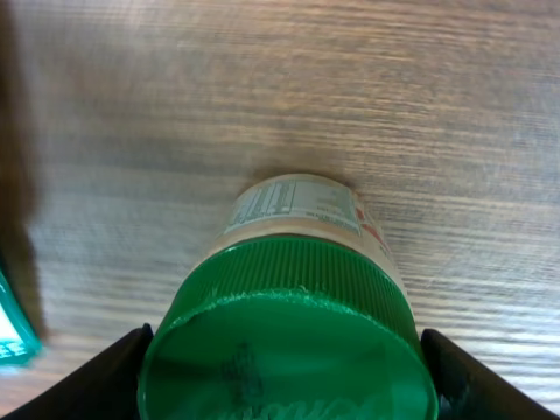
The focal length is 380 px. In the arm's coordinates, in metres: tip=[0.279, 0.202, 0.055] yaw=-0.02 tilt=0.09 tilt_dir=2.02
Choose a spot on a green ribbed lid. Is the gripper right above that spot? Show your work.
Green ribbed lid: at (284, 338)
Going straight down, the gripper lands at: (284, 348)
Gap right in the picture ≈ 0.001 m
Gap up in the picture ≈ 0.017 m
Picture right, in the arm's axes = (cos(yaw), sin(yaw)) = (cos(-0.02), sin(-0.02)) = (1.000, -0.020)
Picture up, in the arm's axes = (-sin(yaw), cos(yaw)) = (0.020, 1.000)
Move = gap right × picture right + gap up × picture up = 0.001 × (1.000, -0.020) + 0.017 × (0.020, 1.000) = (0.001, 0.017) m
Target = tip + move = (0.279, 0.202) + (0.001, 0.017) = (0.280, 0.219) m
Distance to move = √(0.001² + 0.017²) = 0.017 m
Lined up (within 0.02 m)? 0.017 < 0.02, so yes
